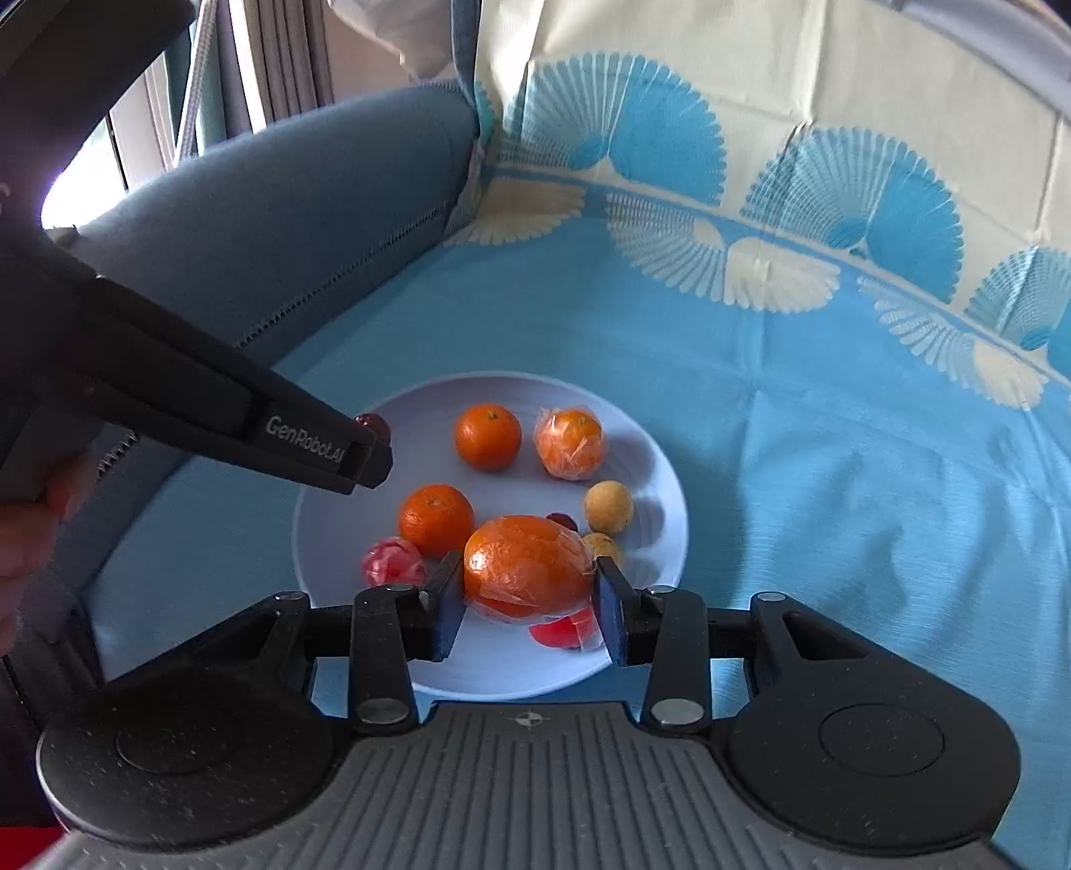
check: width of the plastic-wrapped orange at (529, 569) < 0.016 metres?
No.

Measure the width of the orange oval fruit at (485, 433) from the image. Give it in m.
Approximately 0.036 metres.

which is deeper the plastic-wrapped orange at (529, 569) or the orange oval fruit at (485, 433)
The orange oval fruit.

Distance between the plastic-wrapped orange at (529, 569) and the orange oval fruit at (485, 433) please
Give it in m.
Approximately 0.150 metres.

